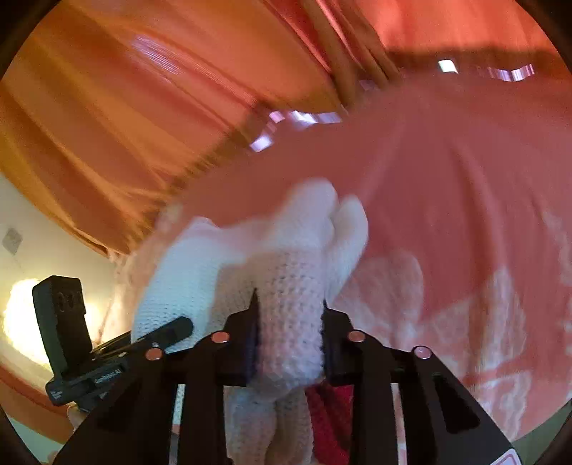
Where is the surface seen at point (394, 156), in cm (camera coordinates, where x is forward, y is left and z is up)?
(26.5, -15.2, 11.5)

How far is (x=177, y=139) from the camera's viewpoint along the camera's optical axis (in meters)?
0.47

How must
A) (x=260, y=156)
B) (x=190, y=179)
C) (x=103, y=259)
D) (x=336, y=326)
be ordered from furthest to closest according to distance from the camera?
(x=103, y=259)
(x=190, y=179)
(x=260, y=156)
(x=336, y=326)

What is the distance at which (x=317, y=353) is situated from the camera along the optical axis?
0.270 ft

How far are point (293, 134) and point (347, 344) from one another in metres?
0.46

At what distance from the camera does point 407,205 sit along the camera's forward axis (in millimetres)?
223

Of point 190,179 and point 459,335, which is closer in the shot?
point 459,335

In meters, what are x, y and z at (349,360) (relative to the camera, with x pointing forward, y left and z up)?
(0.072, -0.024, -0.045)

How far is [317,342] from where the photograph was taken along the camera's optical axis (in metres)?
0.09

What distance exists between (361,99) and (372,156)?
7.44 inches

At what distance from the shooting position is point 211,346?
7.3 centimetres

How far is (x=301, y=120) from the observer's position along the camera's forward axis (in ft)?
1.51

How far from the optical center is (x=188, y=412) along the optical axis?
0.04 m

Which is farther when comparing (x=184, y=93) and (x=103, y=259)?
(x=103, y=259)

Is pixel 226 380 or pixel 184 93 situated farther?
pixel 184 93

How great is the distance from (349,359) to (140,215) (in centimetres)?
77.0

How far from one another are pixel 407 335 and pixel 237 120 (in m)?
0.52

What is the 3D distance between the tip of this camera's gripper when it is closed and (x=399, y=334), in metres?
0.12

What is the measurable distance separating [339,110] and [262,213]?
264 mm

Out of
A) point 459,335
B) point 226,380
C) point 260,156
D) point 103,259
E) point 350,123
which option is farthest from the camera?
point 103,259

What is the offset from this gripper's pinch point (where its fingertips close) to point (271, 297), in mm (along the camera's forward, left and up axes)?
(-27, 7, 10)

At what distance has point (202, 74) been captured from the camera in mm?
347

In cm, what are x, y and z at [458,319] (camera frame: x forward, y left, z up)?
(14.0, -15.3, -7.0)

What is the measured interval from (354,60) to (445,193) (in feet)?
1.04

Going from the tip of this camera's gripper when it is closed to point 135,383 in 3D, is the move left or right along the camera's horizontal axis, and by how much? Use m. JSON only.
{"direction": "left", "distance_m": 0.054}

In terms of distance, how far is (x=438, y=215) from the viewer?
0.642 ft

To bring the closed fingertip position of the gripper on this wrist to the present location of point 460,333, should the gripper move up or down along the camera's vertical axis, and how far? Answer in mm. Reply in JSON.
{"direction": "down", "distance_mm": 45}
